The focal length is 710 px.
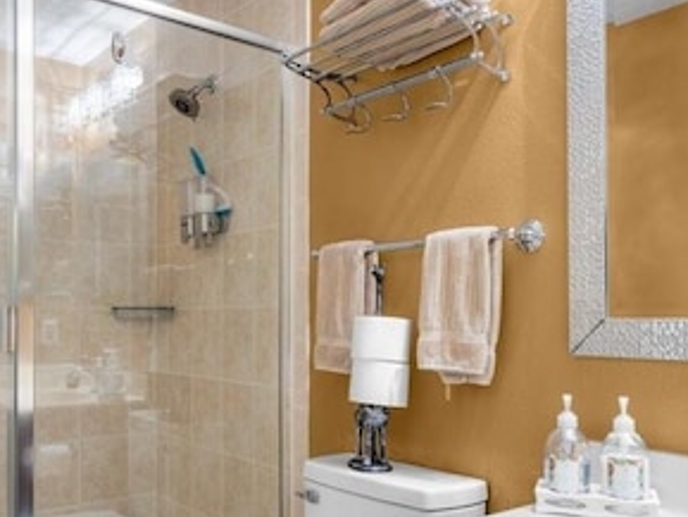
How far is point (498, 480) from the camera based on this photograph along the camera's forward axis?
1485mm

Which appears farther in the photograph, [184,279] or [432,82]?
[184,279]

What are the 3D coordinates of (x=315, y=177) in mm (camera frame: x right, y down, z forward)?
(-89, -224, 2052)

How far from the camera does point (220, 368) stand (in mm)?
2176

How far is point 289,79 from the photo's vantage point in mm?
2151

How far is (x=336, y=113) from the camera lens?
1950mm

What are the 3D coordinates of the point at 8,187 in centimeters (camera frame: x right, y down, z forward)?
(-94, -20, 193)

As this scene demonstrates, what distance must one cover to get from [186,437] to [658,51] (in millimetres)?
1649

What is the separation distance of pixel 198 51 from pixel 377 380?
1.21m

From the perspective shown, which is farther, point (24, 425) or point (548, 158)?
point (24, 425)

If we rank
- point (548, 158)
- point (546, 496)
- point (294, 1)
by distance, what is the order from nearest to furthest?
1. point (546, 496)
2. point (548, 158)
3. point (294, 1)

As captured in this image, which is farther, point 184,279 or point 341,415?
point 184,279

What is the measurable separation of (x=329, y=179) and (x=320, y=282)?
1.01ft

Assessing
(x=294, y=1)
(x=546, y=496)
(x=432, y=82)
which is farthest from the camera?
(x=294, y=1)

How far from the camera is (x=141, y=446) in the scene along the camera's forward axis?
7.22ft

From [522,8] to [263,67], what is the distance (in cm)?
89

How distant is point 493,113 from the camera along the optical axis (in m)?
1.58

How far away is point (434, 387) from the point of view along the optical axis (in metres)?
1.65

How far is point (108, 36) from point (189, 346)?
95 centimetres

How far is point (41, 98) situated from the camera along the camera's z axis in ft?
6.40

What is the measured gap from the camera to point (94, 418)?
6.96 ft

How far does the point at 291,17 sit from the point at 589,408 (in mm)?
1429

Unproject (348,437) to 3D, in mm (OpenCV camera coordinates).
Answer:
(8, 481, 1869)
